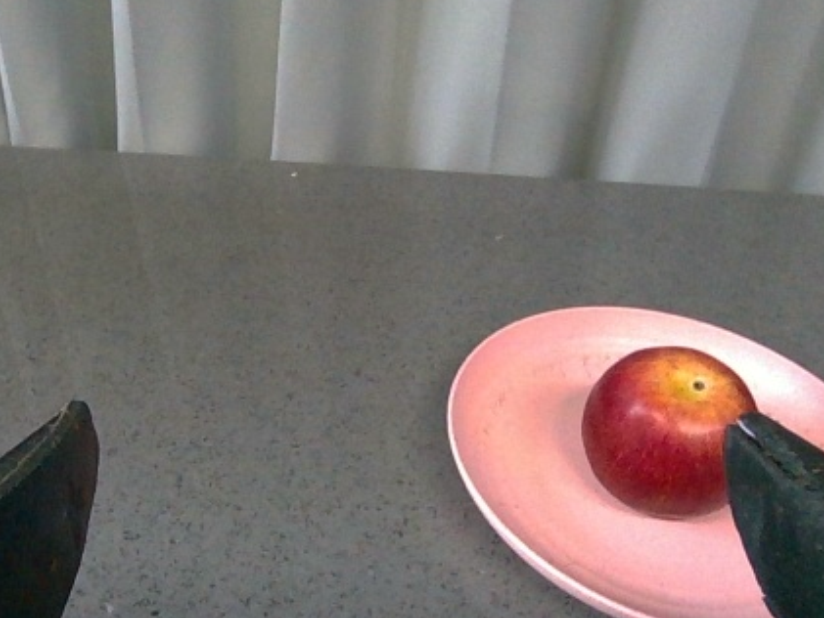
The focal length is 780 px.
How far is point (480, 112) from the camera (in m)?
0.699
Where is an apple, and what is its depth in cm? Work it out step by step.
Location: (660, 407)
Opposite edges: (637, 510), (690, 348)
Apparent size = √((690 - 637)² + (510 - 348)²) = 170 px
Actual size ≈ 8.1 cm
Distance = focal length × actual size / apparent size = 780 × 8.1 / 170 = 37.2 cm
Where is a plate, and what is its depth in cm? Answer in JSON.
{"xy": [513, 427], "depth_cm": 43.7}
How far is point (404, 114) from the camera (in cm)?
73.0
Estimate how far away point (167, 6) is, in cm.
66.8
